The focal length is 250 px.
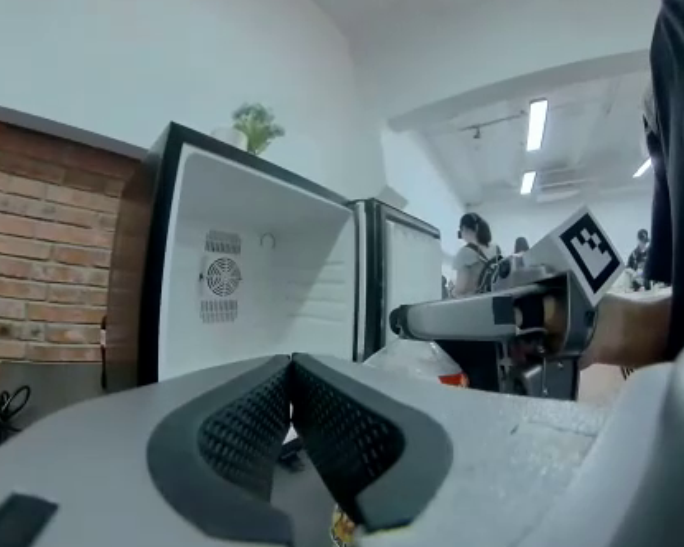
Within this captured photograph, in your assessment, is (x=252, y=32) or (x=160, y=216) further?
(x=252, y=32)

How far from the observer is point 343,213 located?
0.522 m

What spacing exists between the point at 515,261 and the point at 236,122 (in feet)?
2.109

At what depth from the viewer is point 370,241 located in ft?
1.726

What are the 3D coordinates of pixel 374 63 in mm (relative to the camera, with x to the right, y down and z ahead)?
(320, -1565, 1493)

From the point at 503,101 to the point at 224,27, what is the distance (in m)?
1.667

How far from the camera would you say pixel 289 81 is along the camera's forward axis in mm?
1036

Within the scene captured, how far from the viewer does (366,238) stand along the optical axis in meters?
0.528

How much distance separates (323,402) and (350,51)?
94.82 inches

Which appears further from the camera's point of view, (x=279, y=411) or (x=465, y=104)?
(x=465, y=104)

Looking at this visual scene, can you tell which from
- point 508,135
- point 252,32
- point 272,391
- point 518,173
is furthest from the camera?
point 518,173

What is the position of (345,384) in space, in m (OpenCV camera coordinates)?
(0.002, 0.039, 0.087)

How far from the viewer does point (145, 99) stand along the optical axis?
0.508 meters

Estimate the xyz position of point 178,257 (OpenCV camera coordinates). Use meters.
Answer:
(-0.314, -0.021, 0.418)

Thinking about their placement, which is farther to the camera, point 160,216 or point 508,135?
point 508,135

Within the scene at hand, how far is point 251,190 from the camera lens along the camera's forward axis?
363 mm

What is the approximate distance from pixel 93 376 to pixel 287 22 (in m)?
1.947

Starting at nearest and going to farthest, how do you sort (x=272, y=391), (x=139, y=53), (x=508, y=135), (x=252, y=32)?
(x=272, y=391), (x=139, y=53), (x=252, y=32), (x=508, y=135)

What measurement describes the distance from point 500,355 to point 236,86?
117.3 centimetres

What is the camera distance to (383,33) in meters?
1.414

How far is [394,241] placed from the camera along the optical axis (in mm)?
569

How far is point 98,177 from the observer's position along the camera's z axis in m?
0.519

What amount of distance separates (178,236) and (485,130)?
11.791 ft
